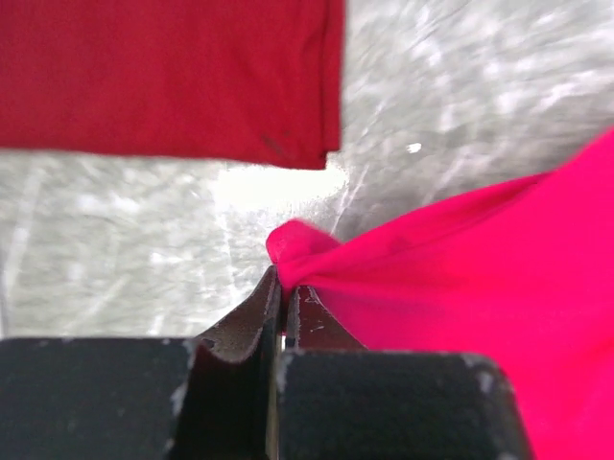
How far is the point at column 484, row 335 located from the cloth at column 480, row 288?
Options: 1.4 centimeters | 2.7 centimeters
2.7 centimeters
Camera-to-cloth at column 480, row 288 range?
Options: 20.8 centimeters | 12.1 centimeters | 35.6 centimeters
20.8 centimeters
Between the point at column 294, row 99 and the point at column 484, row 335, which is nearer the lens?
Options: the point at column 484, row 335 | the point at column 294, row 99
the point at column 484, row 335
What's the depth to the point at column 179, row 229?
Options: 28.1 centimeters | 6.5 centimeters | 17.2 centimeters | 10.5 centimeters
28.1 centimeters
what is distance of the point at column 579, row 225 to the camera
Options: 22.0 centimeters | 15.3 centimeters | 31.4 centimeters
22.0 centimeters
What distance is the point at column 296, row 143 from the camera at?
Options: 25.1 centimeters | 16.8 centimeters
25.1 centimeters
